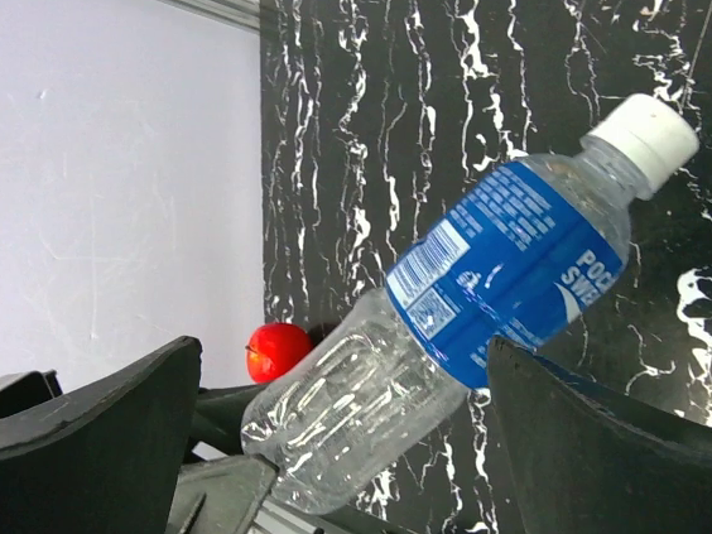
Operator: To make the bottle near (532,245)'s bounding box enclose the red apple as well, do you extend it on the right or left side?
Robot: Left.
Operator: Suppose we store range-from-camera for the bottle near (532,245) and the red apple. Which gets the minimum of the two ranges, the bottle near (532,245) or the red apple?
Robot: The bottle.
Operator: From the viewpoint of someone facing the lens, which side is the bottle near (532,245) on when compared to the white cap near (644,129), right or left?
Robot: Right.
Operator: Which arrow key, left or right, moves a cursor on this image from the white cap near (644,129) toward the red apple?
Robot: Left.
